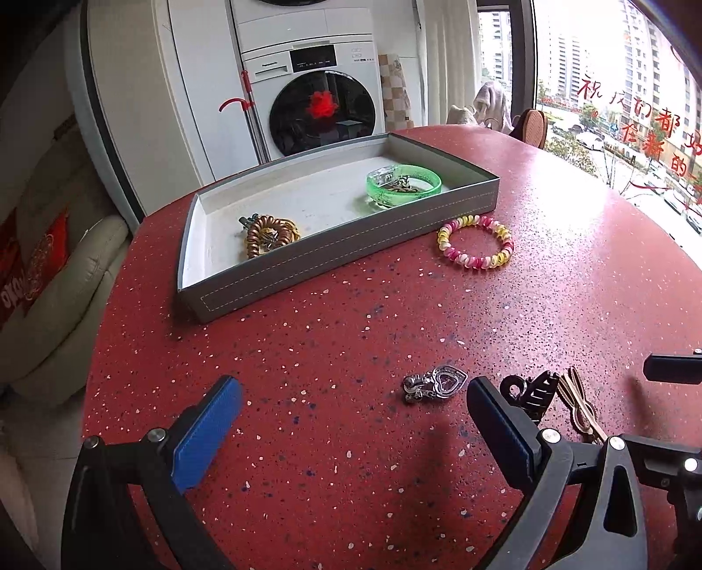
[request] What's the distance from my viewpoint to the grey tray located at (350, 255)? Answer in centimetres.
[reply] 20.2 cm
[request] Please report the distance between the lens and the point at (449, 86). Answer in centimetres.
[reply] 88.5 cm
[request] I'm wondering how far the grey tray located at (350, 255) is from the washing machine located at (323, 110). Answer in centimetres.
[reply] 115.5 cm
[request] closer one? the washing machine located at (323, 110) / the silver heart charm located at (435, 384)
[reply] the silver heart charm
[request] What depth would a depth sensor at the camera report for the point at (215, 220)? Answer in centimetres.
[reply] 29.5 cm
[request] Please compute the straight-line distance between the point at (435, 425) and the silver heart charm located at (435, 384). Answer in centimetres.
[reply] 2.1 cm
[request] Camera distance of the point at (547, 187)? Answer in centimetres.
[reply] 27.6 cm
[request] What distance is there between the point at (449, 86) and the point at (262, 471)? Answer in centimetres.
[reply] 139.3 cm
